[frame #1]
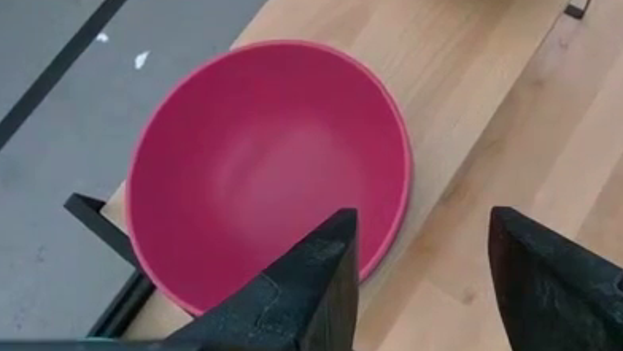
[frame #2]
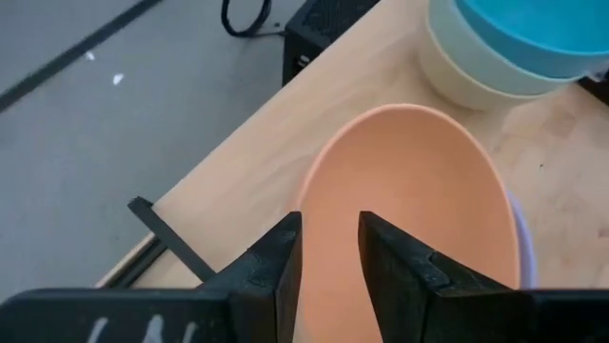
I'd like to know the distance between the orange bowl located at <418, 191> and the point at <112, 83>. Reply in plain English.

That's roughly 60.0 inches.

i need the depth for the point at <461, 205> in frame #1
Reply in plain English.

Depth: 18.5 inches.

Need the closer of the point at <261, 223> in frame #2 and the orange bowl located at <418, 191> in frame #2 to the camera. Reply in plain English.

The orange bowl located at <418, 191> in frame #2, I think.

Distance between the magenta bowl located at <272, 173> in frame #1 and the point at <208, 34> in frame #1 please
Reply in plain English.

Estimated: 55.0 inches.

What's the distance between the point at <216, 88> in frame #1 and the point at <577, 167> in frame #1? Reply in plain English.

Around 13.3 inches.

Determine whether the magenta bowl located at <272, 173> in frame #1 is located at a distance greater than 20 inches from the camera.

no

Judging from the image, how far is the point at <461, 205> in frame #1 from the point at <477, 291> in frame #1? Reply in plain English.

Roughly 3.1 inches.

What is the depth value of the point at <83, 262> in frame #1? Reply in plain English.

Looks like 60.3 inches.

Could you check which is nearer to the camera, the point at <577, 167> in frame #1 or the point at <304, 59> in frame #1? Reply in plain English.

That's the point at <304, 59> in frame #1.

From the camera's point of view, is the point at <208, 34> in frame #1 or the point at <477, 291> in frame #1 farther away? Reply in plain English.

I think the point at <208, 34> in frame #1.

